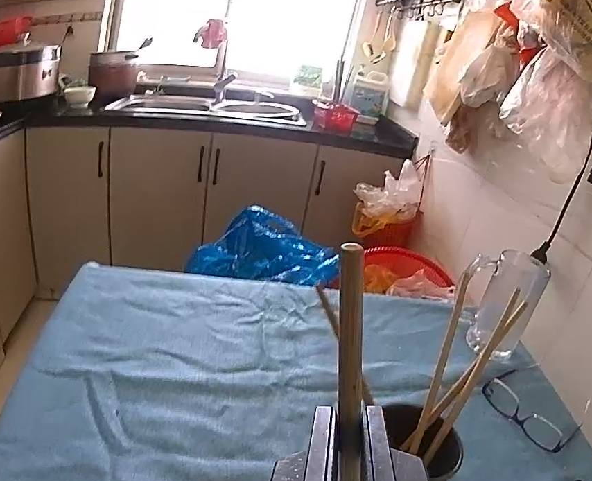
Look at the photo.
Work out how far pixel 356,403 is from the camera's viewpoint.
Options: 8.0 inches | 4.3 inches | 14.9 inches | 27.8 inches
4.3 inches
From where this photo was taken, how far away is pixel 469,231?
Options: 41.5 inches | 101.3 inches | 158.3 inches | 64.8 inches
41.5 inches
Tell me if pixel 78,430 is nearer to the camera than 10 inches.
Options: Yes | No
No
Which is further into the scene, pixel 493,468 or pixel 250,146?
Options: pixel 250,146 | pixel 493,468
pixel 250,146
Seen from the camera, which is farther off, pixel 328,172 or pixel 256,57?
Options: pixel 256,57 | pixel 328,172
pixel 256,57
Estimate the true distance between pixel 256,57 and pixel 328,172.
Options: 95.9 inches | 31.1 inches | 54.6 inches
31.1 inches
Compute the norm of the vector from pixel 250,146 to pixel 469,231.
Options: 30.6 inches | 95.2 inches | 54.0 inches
30.6 inches
